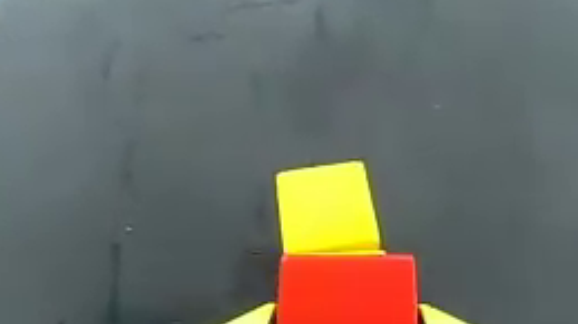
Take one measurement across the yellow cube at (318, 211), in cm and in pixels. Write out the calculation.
True size ≈ 3.1 cm
Edge pixels: (279, 216), (372, 205)
Size in the image = √((372 - 279)² + (216 - 205)²) = 94 px
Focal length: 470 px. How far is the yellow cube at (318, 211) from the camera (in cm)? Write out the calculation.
Distance = focal length × true size / size in the image = 470 × 3.1 / 94 = 15.5 cm
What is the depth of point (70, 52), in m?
0.333
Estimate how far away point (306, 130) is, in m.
0.283
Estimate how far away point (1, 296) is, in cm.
20.9
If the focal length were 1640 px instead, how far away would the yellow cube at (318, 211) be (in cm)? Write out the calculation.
Distance = focal length × true size / size in the image = 1640 × 3.1 / 94 = 54.1 cm
